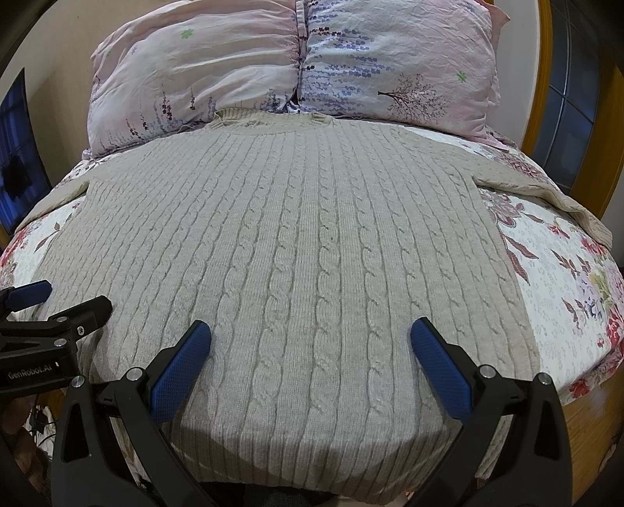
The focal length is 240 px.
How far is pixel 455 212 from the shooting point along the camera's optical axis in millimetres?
171

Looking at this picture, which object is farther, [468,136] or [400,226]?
[468,136]

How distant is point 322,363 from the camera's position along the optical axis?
3.77 inches

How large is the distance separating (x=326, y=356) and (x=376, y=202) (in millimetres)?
126

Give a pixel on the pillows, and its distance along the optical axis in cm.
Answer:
(296, 66), 35.9 cm

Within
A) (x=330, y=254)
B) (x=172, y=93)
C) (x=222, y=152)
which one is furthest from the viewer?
(x=172, y=93)

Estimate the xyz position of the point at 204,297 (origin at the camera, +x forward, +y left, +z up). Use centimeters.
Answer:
(12.0, 5.7, -2.3)

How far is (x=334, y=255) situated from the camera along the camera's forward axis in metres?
0.141

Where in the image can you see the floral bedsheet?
(566, 296)

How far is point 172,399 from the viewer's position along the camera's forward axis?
2.39 inches

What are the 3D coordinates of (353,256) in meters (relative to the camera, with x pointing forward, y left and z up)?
(0.139, -0.025, -0.001)

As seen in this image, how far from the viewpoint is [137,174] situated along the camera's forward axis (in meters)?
0.249

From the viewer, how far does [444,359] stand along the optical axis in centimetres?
7.2

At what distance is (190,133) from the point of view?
0.354m

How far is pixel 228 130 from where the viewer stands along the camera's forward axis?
1.094 feet

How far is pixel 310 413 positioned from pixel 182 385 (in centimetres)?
5.1

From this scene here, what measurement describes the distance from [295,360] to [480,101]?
0.552 m

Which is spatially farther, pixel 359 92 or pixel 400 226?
pixel 359 92

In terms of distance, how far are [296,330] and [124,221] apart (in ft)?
0.631
